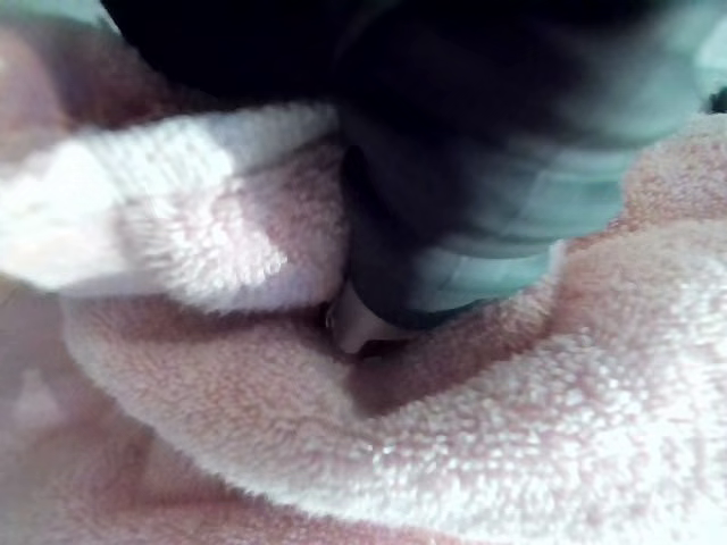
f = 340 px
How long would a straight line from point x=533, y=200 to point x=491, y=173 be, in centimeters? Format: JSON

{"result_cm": 1}

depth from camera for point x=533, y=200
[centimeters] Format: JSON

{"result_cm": 6}

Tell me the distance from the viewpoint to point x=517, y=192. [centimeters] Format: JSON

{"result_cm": 6}

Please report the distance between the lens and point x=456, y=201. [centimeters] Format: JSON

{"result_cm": 6}

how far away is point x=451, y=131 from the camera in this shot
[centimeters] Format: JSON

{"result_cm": 6}

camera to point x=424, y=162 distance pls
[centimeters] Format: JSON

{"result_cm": 6}

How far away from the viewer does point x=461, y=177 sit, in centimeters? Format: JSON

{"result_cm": 6}

